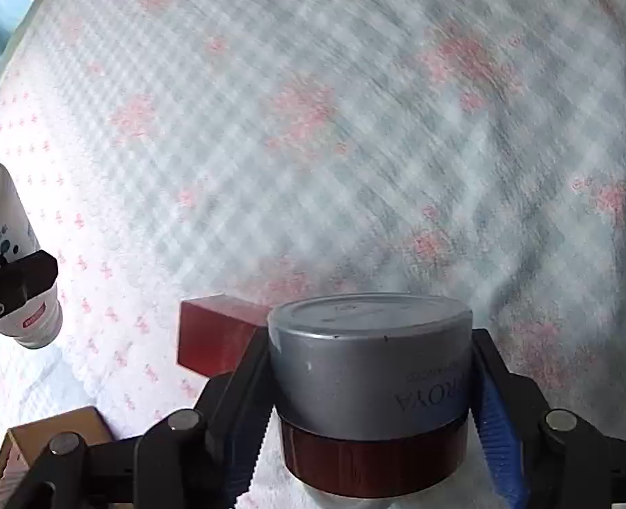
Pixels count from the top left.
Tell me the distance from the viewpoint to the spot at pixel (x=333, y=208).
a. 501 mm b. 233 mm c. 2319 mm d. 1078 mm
b.
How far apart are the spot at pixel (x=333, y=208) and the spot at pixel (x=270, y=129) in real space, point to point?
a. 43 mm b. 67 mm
b.
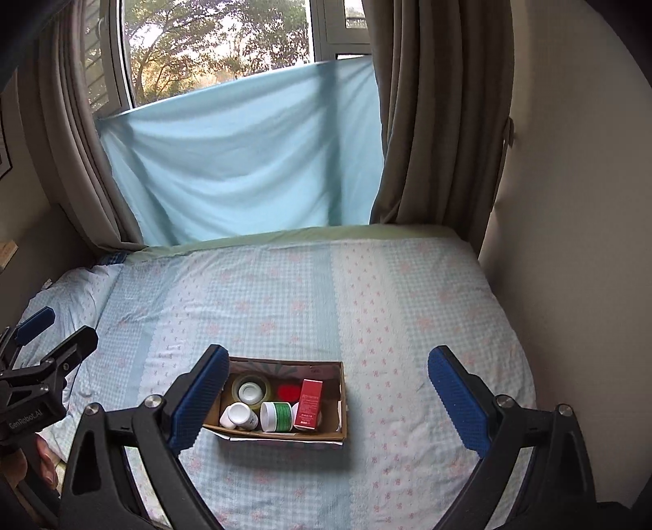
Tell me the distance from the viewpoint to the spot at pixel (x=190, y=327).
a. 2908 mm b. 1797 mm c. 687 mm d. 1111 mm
c.
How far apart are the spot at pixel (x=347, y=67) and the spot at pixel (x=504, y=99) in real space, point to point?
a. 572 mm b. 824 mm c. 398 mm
a.
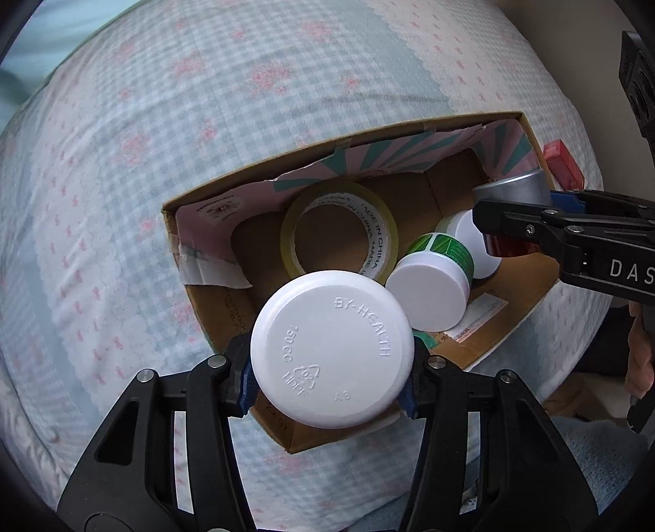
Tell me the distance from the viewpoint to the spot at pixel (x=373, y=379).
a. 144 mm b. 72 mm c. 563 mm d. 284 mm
b.
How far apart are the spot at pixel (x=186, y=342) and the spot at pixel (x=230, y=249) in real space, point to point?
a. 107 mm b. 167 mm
a.
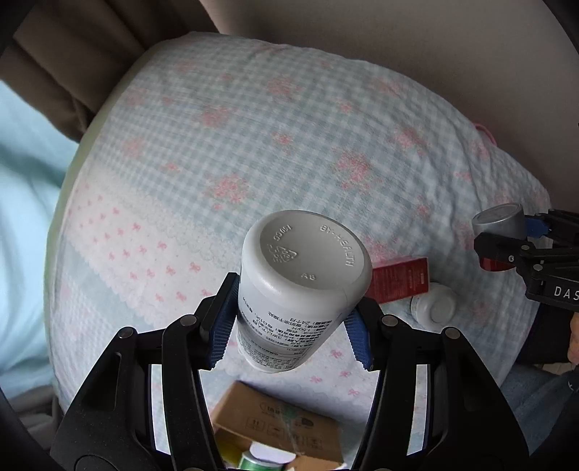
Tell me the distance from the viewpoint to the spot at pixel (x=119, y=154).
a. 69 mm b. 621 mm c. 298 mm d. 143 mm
c.
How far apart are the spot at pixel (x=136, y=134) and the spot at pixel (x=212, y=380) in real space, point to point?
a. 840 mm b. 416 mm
b.
